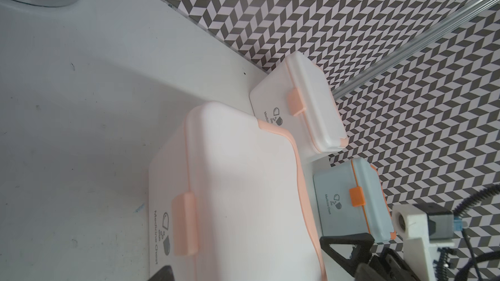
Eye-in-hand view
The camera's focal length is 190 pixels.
### Would the gripper have to move left or right to meet the peach clip at column 185, row 224?
(1) right
(2) left
2

### How much further along its pointing direction must the tool tip go to reach the level of the peach clip at column 185, row 224?
(1) 4.8 centimeters
(2) 7.9 centimeters
(3) 3.0 centimeters
(4) 1.8 centimeters
1

